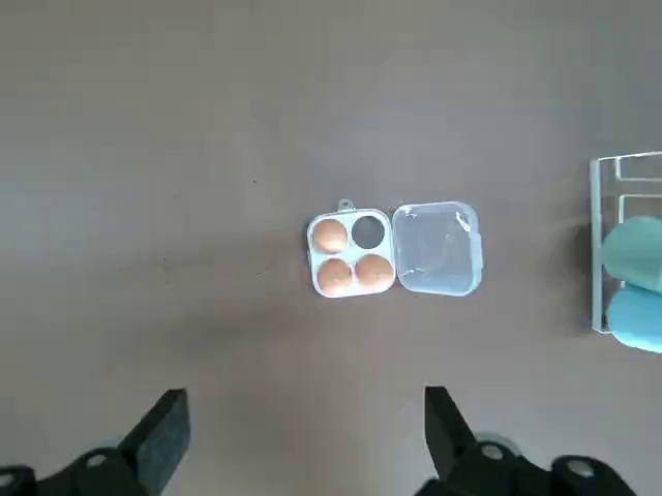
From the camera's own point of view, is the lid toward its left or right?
right
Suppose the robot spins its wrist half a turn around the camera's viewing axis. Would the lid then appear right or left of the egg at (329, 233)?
left
